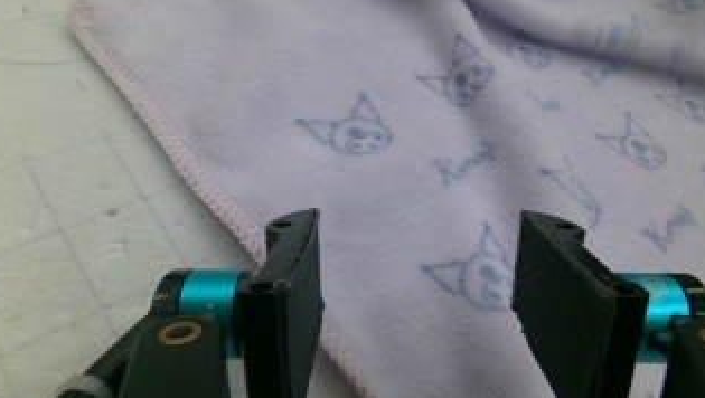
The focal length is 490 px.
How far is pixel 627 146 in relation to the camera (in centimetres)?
18.9

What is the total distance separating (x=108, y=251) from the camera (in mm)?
116

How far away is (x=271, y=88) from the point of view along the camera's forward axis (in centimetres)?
16.4

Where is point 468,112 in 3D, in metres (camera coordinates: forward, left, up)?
(0.173, -0.042, 0.031)

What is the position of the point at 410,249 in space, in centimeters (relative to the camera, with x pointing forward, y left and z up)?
(12.2, -1.5, -1.3)

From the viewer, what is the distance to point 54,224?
118 millimetres

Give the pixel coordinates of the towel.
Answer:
(524, 103)

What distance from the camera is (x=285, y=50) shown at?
0.18 m

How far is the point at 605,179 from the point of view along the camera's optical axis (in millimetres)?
174

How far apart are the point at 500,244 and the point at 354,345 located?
0.157ft

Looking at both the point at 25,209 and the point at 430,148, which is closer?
the point at 25,209

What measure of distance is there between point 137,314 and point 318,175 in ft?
0.20

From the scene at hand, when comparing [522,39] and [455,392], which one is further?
[522,39]

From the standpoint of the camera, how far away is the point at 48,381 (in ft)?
0.32

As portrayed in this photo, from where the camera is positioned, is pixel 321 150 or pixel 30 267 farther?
pixel 321 150

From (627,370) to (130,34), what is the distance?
0.17m

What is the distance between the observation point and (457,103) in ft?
0.58

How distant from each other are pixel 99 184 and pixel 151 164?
0.01m
